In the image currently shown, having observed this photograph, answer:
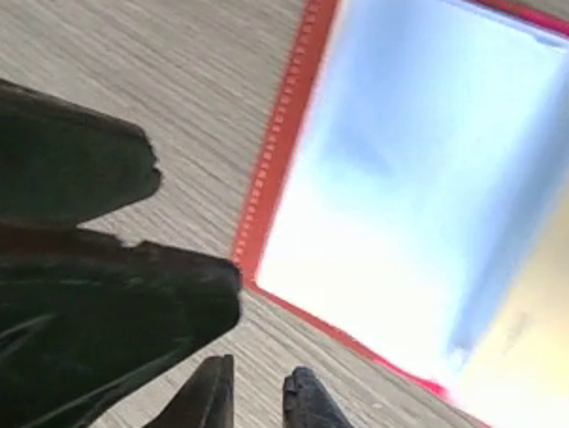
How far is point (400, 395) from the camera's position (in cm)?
21.9

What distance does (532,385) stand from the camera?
186 mm

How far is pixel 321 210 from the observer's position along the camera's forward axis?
21.6cm

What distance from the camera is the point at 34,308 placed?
0.343 ft

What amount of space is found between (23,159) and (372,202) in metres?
0.10

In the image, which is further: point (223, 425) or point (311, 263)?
point (311, 263)

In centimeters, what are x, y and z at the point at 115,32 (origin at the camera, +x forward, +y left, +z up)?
(25.7, 5.8, 6.1)

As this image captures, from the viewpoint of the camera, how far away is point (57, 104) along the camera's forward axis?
145mm

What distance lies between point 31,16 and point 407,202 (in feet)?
0.54

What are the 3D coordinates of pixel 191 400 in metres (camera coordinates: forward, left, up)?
(0.115, 0.015, -0.030)

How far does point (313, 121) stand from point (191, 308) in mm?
103

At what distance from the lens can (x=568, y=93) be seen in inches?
6.81

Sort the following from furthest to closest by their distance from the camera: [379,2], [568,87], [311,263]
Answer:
[311,263] → [379,2] → [568,87]

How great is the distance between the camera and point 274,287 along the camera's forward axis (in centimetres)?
23.3

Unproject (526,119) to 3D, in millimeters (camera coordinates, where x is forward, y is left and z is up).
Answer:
(179, -57, 22)

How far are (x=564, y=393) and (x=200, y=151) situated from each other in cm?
13.3

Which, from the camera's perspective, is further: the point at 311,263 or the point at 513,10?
the point at 311,263

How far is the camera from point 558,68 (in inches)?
6.84

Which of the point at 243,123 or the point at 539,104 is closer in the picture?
the point at 539,104

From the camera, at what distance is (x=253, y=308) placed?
0.802 ft

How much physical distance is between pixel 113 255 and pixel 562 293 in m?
0.12

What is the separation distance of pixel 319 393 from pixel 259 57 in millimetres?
132

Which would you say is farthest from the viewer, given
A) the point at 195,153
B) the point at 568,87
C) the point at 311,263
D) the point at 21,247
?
the point at 195,153
